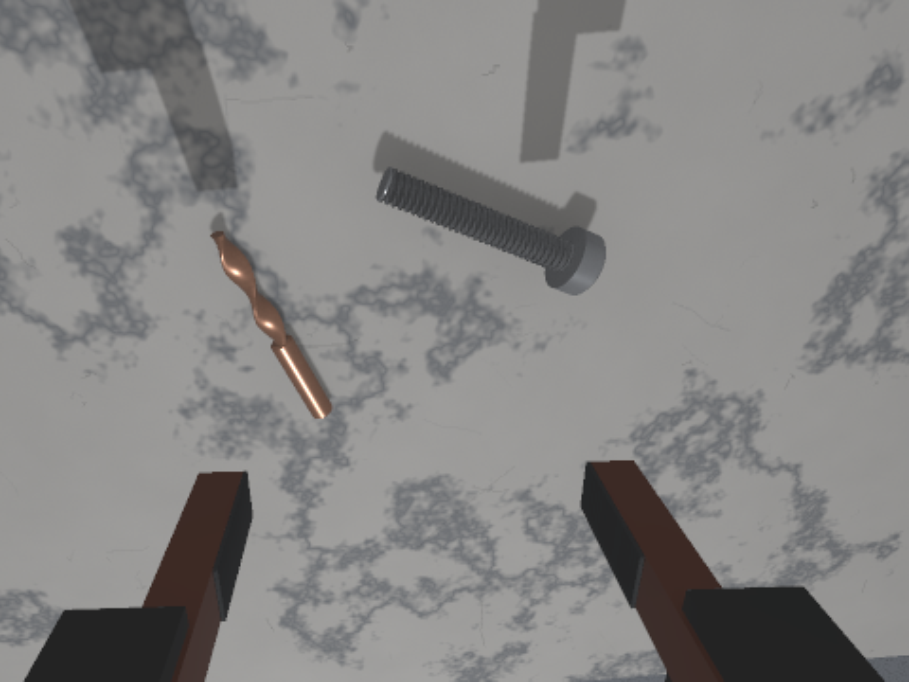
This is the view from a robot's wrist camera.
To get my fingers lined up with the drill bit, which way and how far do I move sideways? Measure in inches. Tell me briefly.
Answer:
Probably 1.8 inches to the left.
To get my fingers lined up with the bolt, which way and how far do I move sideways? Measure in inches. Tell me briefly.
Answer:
Probably 0.9 inches to the right.
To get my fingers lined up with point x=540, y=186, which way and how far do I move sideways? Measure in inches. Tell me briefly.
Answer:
Probably 1.9 inches to the right.
